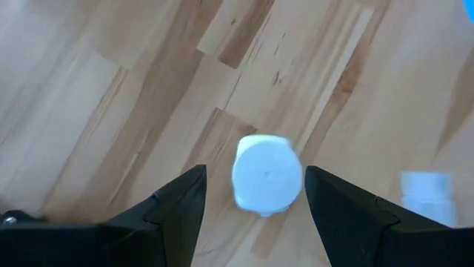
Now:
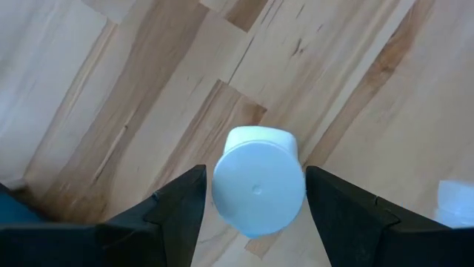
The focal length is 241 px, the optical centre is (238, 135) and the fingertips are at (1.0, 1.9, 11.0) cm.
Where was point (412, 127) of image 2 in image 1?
[373, 133]
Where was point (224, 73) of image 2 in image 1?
[219, 101]
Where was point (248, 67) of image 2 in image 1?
[239, 96]
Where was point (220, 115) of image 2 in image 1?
[219, 136]
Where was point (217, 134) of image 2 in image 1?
[218, 152]
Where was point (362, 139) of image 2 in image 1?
[336, 146]
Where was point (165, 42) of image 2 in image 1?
[170, 81]
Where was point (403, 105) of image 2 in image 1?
[363, 117]
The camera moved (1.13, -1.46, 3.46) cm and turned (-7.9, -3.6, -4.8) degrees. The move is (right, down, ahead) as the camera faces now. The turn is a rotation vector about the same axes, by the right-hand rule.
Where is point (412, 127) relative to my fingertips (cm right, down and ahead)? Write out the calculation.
Same point in image 1: (373, 133)
Lens distortion: small
Corrected for the turn = (373, 133) rotated by (7.9, 3.6, 4.8) degrees = (396, 111)
Shift in x = 396 − 412 = -16 px
Pixels from centre = 396 − 238 = 158 px
Depth = (focal length × move right − pixels from centre × move ahead) ÷ shift = (241 × 1.13 − 158 × 3.46) ÷ (-16) = (272.33 − 546.68) ÷ (-16) = -274.35 ÷ (-16) = 17.1 cm
Right of the camera ≈ 12.5 cm
Down from the camera ≈ -0.6 cm
Offset = (right, down, depth) − fingertips = (12.5, -0.6, 17.1) − (1.0, 1.9, 11.0) = (11.5, -2.5, 6.1) cm
Between the fingers? no
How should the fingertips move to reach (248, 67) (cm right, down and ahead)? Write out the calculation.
Same point in image 1: (239, 96)
Lens distortion: small
Corrected for the turn = (239, 96) rotated by (7.9, 3.6, 4.8) degrees = (259, 62)
Shift in x = 259 − 248 = 11 px
Pixels from centre = 259 − 238 = 21 px
Depth = (focal length × move right − pixels from centre × move ahead) ÷ shift = (241 × 1.13 − 21 × 3.46) ÷ 11 = (272.33 − 72.66) ÷ 11 = 199.67 ÷ 11 = 18.2 cm
Right of the camera = (x − centre x) × depth ÷ focal length = (248 − 238) × 18.2 ÷ 241 = 0.8 cm
Down from the camera = (y − centre y) × depth ÷ focal length = (67 − 135) × 18.2 ÷ 241 = -5.1 cm
Offset = (right, down, depth) − fingertips = (0.8, -5.1, 18.2) − (1.0, 1.9, 11.0) = (-0.2, -7.0, 7.2) cm
Between the fingers? no
